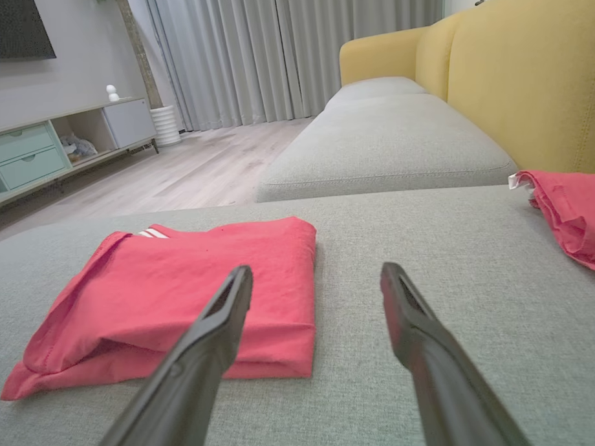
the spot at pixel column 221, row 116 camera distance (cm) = 390
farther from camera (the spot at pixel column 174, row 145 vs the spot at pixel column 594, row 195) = spot at pixel column 174, row 145
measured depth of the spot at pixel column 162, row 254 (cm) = 27
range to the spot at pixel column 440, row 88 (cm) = 152
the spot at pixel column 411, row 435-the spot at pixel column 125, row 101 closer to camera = spot at pixel column 411, row 435
